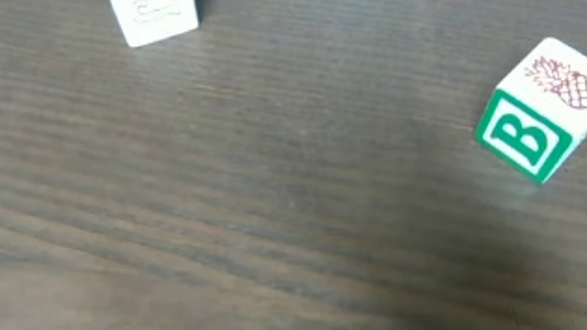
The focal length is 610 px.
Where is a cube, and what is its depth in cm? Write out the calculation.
Location: (559, 88)
Edge pixels: (507, 76), (585, 137)
Span in the image = √((585 - 507)² + (137 - 76)²) = 99 px
Physical span ≈ 3.1 cm
Depth = focal length × physical span / span in the image = 610 × 3.1 / 99 = 19.1 cm
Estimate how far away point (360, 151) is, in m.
0.22
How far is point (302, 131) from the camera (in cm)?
22.5
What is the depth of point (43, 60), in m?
0.24
